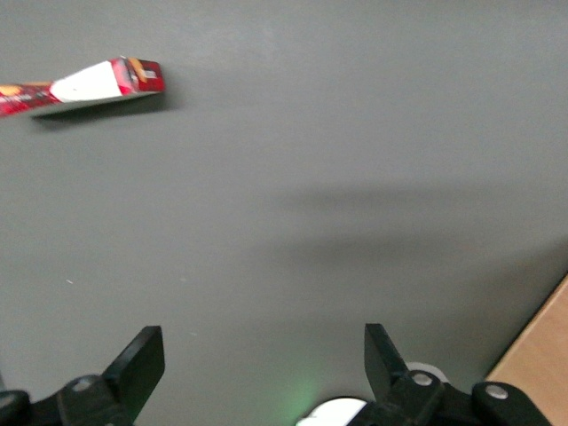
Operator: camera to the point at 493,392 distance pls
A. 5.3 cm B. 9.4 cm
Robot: B.
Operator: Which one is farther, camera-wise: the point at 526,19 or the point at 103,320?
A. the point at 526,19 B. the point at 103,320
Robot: B.
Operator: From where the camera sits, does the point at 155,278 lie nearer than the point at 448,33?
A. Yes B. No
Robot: B.
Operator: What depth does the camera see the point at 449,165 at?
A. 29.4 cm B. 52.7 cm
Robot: B.
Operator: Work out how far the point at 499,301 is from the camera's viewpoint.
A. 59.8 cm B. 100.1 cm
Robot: A.
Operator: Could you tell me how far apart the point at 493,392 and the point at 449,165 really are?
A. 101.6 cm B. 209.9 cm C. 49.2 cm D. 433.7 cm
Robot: C.
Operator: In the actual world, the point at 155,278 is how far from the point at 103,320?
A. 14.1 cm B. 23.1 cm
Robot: A.
